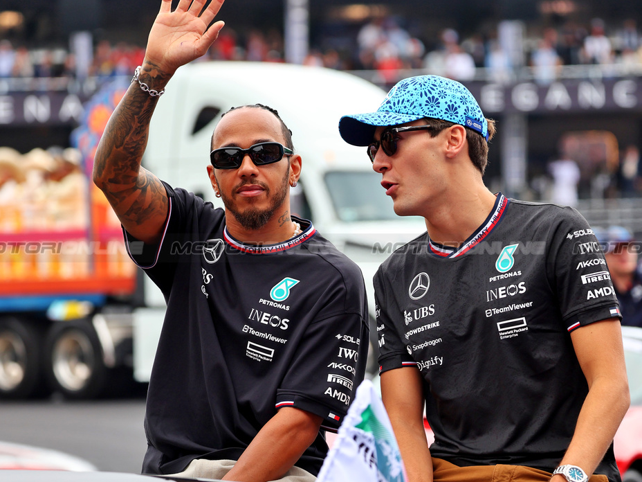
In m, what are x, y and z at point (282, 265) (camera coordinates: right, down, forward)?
(-0.11, 0.07, 3.03)

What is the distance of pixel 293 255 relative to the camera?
304 centimetres

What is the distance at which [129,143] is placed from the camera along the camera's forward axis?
3017 mm

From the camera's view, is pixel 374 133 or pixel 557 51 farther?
pixel 557 51

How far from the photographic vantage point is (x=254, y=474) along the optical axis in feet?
9.04

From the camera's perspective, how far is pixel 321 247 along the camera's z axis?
311 cm

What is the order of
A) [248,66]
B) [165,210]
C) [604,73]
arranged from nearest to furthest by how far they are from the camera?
[165,210] → [248,66] → [604,73]

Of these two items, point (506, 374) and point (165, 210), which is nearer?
point (506, 374)

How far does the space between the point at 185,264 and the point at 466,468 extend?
1030 mm

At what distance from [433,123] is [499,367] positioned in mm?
660

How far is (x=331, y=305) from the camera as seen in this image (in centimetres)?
296

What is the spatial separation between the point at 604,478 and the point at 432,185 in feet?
2.83

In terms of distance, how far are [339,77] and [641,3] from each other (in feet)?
76.1

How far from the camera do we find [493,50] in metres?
27.9

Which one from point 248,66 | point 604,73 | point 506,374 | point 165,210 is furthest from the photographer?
point 604,73

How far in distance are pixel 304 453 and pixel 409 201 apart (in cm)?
79

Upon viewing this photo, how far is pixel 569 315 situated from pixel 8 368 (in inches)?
521

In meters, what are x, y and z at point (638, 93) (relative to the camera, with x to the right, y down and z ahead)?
(8.38, -3.88, 27.75)

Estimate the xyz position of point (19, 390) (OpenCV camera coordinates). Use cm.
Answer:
(-406, 201, 1444)

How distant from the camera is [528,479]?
8.46 feet

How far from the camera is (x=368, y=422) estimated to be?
198 centimetres

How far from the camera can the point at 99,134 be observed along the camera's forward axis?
14.3 meters

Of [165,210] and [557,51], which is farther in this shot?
[557,51]
